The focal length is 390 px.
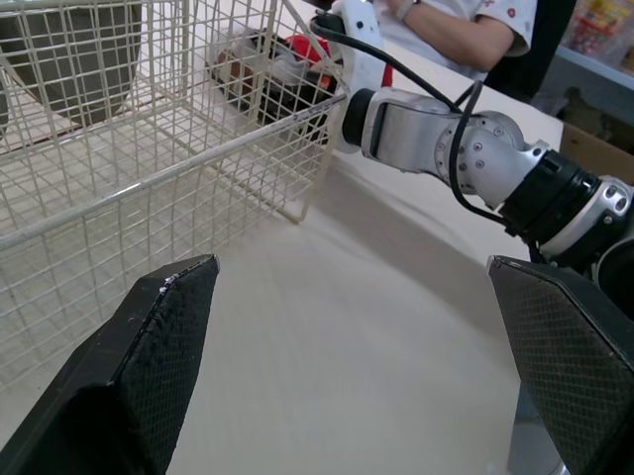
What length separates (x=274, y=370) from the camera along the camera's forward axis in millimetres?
214

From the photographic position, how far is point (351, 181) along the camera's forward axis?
0.362 meters

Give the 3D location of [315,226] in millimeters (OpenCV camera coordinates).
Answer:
(-2, -7, 308)

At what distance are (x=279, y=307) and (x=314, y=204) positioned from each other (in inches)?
4.31

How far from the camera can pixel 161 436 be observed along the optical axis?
6.8 cm

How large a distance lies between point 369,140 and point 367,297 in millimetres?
127

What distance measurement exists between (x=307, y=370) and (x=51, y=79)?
23.8 centimetres

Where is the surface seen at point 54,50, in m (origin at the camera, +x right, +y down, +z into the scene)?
(-0.156, -0.109, 0.227)

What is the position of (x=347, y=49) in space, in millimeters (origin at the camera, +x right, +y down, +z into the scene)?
(22, -145, 303)

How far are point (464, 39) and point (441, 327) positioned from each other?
812 mm

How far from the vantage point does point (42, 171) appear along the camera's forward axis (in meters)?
0.263

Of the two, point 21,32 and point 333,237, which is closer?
point 21,32

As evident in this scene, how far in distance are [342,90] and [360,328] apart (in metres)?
0.176

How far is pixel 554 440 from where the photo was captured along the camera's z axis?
0.245ft

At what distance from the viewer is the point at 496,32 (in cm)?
86.5

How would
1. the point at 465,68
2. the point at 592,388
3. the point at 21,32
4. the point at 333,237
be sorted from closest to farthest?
the point at 592,388, the point at 21,32, the point at 333,237, the point at 465,68

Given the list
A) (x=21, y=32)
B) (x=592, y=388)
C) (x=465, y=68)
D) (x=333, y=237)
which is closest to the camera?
(x=592, y=388)

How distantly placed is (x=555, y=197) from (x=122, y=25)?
306 mm

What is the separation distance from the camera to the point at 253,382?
0.206m

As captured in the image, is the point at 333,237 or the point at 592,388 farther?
the point at 333,237

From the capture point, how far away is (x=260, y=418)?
0.637ft

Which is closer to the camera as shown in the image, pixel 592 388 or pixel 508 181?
pixel 592 388

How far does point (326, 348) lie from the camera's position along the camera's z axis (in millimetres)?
232
